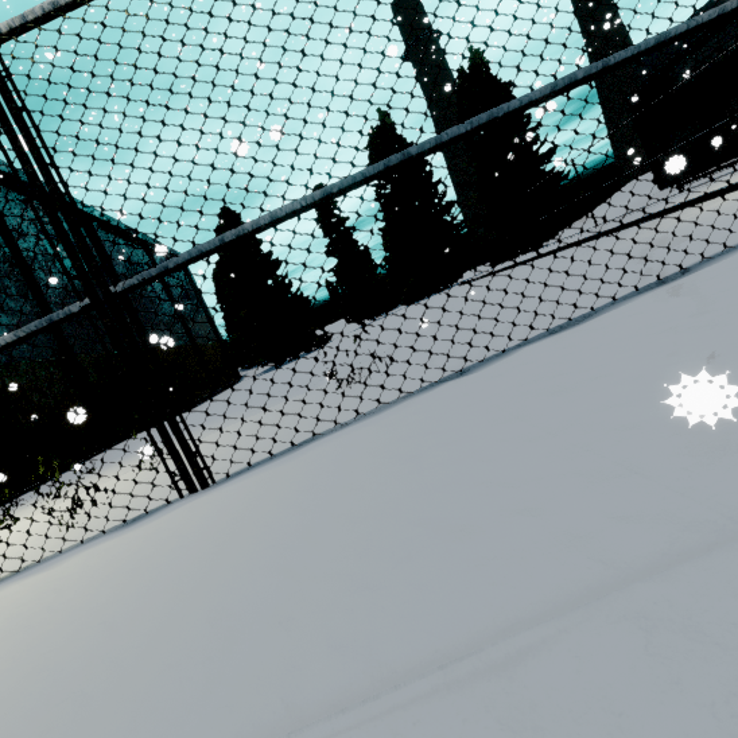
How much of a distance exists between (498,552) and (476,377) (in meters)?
1.64

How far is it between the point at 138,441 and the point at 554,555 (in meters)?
17.5

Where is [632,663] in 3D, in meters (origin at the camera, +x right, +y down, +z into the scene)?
(0.35, 0.39, 0.58)

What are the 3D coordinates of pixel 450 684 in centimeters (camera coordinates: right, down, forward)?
(12, 49, 67)

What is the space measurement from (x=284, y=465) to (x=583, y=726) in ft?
6.89

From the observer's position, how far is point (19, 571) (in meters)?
2.71

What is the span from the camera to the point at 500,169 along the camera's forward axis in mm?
27465

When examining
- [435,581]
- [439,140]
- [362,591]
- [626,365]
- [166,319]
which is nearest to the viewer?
[435,581]

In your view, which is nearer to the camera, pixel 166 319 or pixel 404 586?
pixel 404 586

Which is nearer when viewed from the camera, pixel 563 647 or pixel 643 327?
pixel 563 647

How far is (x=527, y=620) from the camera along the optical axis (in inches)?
29.8

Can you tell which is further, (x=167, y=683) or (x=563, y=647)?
(x=167, y=683)

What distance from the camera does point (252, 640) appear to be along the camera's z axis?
1024mm

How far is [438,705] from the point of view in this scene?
64 cm

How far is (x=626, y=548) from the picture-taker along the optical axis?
82cm

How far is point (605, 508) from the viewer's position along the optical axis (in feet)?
3.14

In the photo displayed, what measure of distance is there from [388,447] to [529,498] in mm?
950

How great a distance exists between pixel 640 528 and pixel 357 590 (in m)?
0.62

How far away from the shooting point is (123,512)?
3.14 metres

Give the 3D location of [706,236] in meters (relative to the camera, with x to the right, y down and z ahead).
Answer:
(2.86, -1.13, 3.82)

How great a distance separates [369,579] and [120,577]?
1.39 metres

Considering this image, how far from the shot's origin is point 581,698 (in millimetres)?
571

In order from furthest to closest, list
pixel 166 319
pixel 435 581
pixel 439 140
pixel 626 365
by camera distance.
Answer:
pixel 166 319, pixel 439 140, pixel 626 365, pixel 435 581
